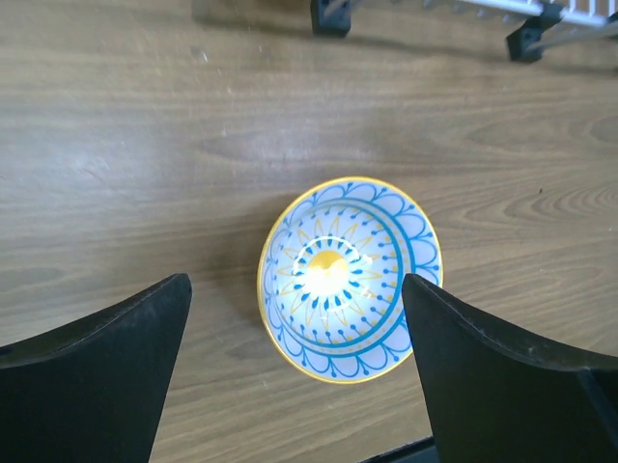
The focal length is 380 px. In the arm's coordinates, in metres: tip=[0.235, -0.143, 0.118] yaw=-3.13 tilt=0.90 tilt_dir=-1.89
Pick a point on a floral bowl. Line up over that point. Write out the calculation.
Floral bowl: at (340, 251)
Where the gripper would land: (261, 268)
Gap right in the picture ≈ 0.067 m
Gap up in the picture ≈ 0.003 m
Picture right, in the arm's axes = (cos(yaw), sin(yaw)) = (cos(-3.13), sin(-3.13)) = (-1.000, -0.012)
Picture up, in the arm's axes = (-sin(yaw), cos(yaw)) = (0.012, -1.000)
Move = gap right × picture right + gap up × picture up = 0.067 × (-1.000, -0.012) + 0.003 × (0.012, -1.000) = (-0.067, -0.004) m
Goal = tip + move = (0.235, -0.143) + (-0.067, -0.004) = (0.168, -0.147) m
Distance to move = √((-0.067)² + (-0.004)²) = 0.067 m
Lined up before the move (within 0.02 m)? 0.067 ≥ 0.02, so no
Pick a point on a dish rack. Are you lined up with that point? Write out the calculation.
Dish rack: at (582, 19)
Where the gripper would land: (261, 268)
Gap right in the picture ≈ 0.223 m
Gap up in the picture ≈ 0.163 m
Picture right, in the arm's axes = (cos(yaw), sin(yaw)) = (cos(-3.13), sin(-3.13)) = (-1.000, -0.012)
Picture up, in the arm's axes = (-sin(yaw), cos(yaw)) = (0.012, -1.000)
Move = gap right × picture right + gap up × picture up = 0.223 × (-1.000, -0.012) + 0.163 × (0.012, -1.000) = (-0.221, -0.166) m
Goal = tip + move = (0.235, -0.143) + (-0.221, -0.166) = (0.014, -0.309) m
Distance to move = √((-0.221)² + (-0.166)²) = 0.276 m
Lined up (within 0.02 m)? 0.276 ≥ 0.02, so no
